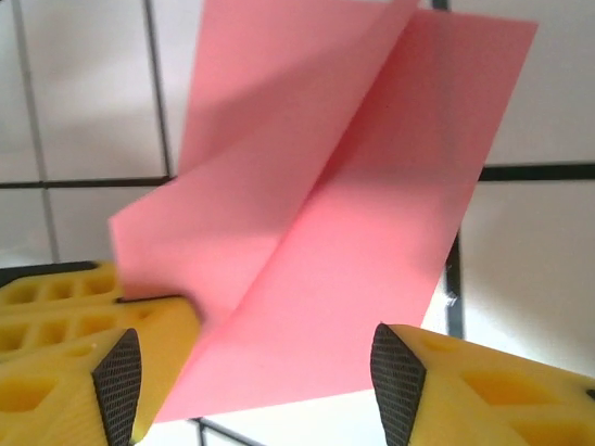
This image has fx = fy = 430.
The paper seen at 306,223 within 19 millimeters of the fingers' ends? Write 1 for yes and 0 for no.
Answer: 0
